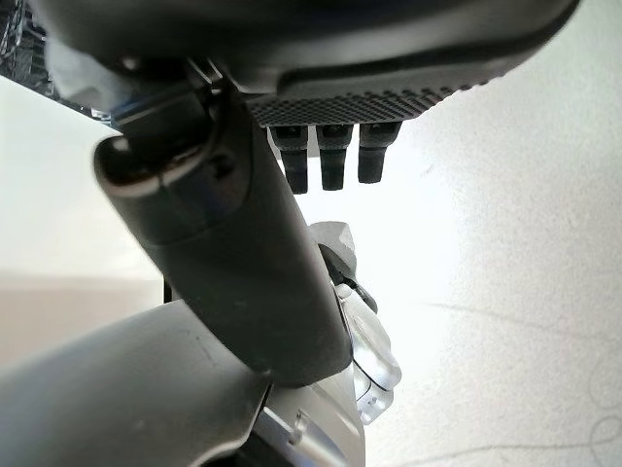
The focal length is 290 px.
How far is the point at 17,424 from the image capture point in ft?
0.245

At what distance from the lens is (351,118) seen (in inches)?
3.40

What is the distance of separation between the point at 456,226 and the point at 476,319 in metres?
0.202

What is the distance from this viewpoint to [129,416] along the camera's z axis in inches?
2.86

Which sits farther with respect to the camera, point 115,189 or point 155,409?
point 155,409

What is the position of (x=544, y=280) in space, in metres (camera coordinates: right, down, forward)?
(0.479, 0.077, 0.603)

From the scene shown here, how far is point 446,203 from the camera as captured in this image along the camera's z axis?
66.8 centimetres

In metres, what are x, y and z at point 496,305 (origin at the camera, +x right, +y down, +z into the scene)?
(0.381, 0.129, 0.605)

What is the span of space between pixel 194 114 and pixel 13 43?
2.037ft

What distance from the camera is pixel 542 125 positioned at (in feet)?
2.196

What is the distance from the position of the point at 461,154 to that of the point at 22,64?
32.15 inches

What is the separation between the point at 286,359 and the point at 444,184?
2.232ft

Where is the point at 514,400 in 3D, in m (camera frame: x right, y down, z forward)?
(0.396, 0.305, 0.571)

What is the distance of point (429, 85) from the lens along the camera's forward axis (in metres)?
0.062

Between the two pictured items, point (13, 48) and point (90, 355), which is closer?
point (90, 355)

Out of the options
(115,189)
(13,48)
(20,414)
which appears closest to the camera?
(115,189)

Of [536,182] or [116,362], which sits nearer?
[116,362]

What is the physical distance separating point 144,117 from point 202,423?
3.47 inches

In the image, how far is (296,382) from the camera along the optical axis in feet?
0.374

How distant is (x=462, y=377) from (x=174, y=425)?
2.142 ft

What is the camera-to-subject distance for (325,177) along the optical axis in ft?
0.563

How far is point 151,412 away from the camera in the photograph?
84 millimetres

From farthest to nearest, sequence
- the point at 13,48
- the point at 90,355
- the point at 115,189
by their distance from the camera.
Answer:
the point at 13,48 > the point at 90,355 > the point at 115,189
